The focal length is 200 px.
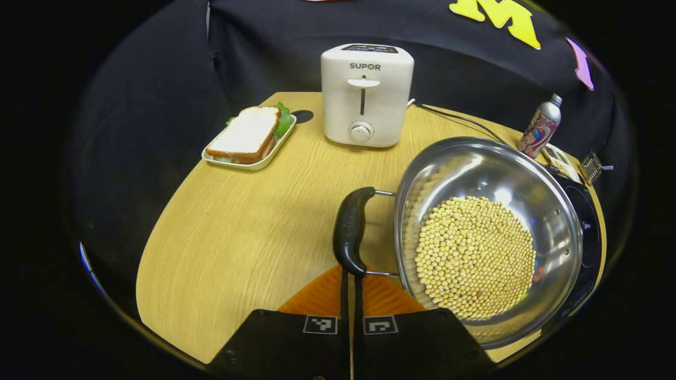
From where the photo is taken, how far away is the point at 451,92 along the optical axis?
418mm

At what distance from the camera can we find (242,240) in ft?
0.630

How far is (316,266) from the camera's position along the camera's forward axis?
0.575 ft

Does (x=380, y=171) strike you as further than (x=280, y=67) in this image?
No

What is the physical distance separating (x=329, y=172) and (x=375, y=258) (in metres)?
0.135

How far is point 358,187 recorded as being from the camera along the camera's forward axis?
0.774 feet

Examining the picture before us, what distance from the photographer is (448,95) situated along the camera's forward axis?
429mm

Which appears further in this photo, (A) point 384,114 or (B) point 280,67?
(B) point 280,67

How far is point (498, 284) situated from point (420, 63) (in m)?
0.565

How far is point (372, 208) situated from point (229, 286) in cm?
19.1

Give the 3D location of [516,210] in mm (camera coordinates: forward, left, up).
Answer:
(181, -246, -36)

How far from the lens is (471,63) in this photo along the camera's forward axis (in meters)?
0.325

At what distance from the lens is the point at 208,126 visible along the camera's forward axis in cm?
47.3

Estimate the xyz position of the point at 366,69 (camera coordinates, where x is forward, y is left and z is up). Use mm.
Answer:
(176, -28, 154)

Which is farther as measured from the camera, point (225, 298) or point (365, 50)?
point (365, 50)

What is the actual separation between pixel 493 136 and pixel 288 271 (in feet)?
1.541

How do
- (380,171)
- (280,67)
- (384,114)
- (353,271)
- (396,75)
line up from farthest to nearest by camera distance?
(280,67) → (380,171) → (384,114) → (396,75) → (353,271)

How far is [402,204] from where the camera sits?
14.0 centimetres

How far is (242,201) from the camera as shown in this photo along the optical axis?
22.5cm

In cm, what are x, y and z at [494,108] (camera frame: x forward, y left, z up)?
(40.7, -48.7, 29.6)

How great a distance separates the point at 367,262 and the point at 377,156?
16.7 centimetres

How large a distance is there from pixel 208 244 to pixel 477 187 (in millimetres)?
349

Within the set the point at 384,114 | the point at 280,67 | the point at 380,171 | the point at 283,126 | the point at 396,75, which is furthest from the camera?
the point at 280,67
